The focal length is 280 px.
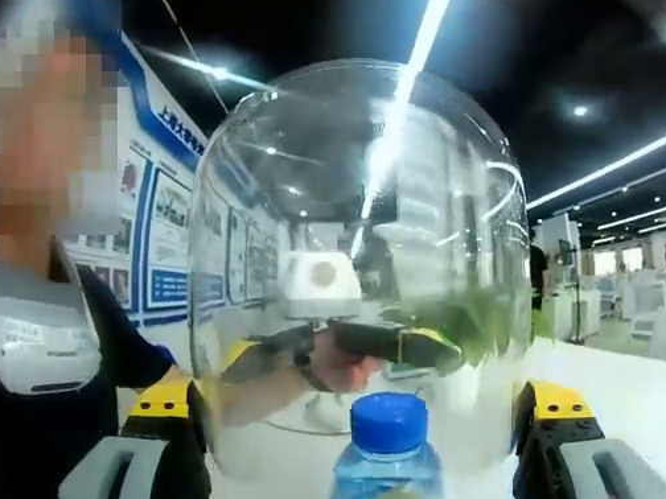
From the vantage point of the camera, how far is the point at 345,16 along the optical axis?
5.179 feet

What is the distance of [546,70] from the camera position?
1564mm

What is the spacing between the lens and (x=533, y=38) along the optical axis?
1.315m

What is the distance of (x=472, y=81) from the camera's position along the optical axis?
2042 mm

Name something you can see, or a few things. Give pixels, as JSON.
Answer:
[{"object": "clear glass dome cover", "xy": [352, 202]}, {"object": "Mizone bottle", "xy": [386, 478]}, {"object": "badge", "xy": [36, 333]}]

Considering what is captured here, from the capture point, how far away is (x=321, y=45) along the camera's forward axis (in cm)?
191.1

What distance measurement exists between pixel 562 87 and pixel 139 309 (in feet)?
13.420

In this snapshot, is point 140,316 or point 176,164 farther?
point 176,164

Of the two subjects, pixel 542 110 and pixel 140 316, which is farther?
pixel 542 110

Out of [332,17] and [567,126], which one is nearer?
[332,17]

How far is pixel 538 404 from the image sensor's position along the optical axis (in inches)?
2.46

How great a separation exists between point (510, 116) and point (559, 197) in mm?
2288

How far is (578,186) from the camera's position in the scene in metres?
3.050

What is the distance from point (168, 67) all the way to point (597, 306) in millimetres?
5821

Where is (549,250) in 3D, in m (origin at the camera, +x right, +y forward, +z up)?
(3.383, 3.452, -0.013)

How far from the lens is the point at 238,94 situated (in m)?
2.480

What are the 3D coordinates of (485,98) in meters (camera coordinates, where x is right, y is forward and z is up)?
(1.496, 2.207, 1.543)

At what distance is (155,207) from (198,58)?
145.8 cm
